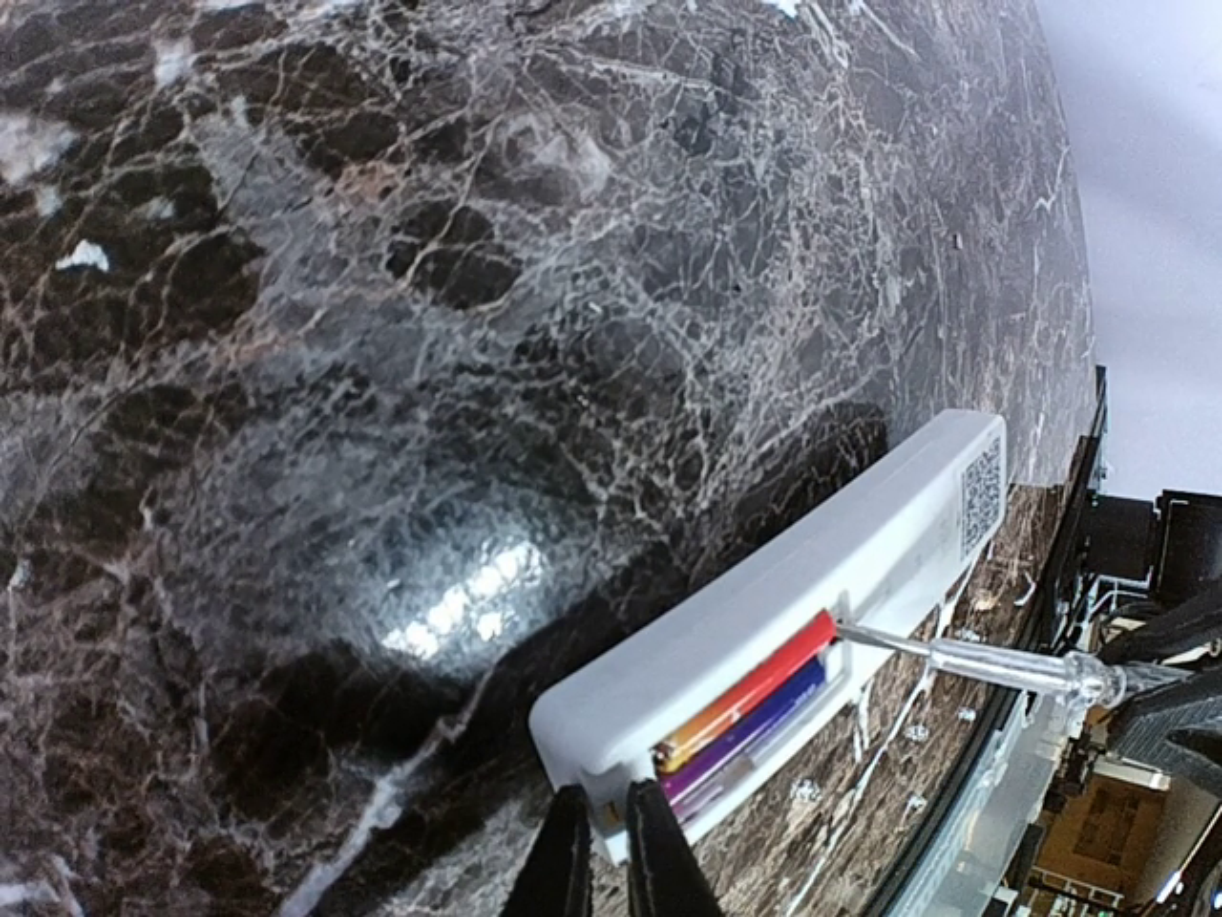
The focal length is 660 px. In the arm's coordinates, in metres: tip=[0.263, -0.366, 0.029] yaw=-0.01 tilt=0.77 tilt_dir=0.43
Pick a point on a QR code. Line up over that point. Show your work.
QR code: at (982, 478)
Spot straight below the gripper: (550, 768)
Offset right in the image ~ 0.117 m
Offset up in the image ~ 0.040 m
Image right, in the arm's axes = (cos(yaw), sin(yaw)) = (cos(-0.01), sin(-0.01)) = (1.000, -0.010)
Image up, in the arm's axes = (-sin(yaw), cos(yaw)) = (0.010, 1.000)
Move = offset right * image right + offset up * image up = 0.117 * (1.000, -0.010) + 0.040 * (0.010, 1.000) = (0.117, 0.039) m
Goal = tip + move = (0.263, -0.366) + (0.117, 0.039) = (0.380, -0.327) m
Distance to move = sqrt(0.117**2 + 0.039**2) = 0.123 m
Lined up before the move (within 0.02 m)? 0.123 >= 0.02, so no
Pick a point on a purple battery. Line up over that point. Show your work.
Purple battery: at (804, 682)
Spot straight below the gripper: (550, 768)
Offset right in the image ~ 0.042 m
Offset up in the image ~ 0.009 m
Image right, in the arm's axes = (cos(yaw), sin(yaw)) = (cos(-0.01), sin(-0.01)) = (1.000, -0.010)
Image up, in the arm's axes = (-sin(yaw), cos(yaw)) = (0.010, 1.000)
Move = offset right * image right + offset up * image up = 0.042 * (1.000, -0.010) + 0.009 * (0.010, 1.000) = (0.042, 0.009) m
Goal = tip + move = (0.263, -0.366) + (0.042, 0.009) = (0.305, -0.357) m
Distance to move = sqrt(0.042**2 + 0.009**2) = 0.043 m
Lined up before the move (within 0.02 m)? 0.043 >= 0.02, so no
